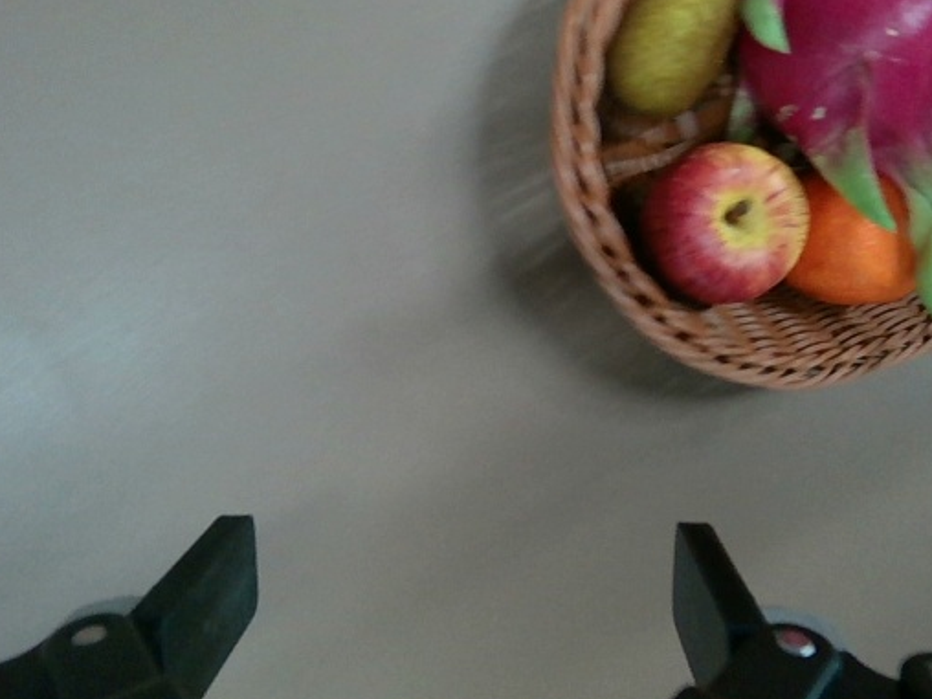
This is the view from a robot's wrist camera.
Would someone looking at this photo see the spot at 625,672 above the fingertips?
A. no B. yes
A
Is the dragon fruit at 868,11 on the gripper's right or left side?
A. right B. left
A
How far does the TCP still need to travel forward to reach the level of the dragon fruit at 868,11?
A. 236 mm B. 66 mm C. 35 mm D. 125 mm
D
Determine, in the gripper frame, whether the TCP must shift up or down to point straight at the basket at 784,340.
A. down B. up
B
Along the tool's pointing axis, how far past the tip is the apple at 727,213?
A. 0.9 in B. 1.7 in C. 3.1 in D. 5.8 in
D
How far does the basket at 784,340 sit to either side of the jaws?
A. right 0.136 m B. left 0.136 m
A
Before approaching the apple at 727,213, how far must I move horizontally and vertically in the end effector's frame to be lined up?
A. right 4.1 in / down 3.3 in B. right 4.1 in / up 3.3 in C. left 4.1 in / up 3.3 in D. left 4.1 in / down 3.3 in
B
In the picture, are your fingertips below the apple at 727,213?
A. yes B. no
A
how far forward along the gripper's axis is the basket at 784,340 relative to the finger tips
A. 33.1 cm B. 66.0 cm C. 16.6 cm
C
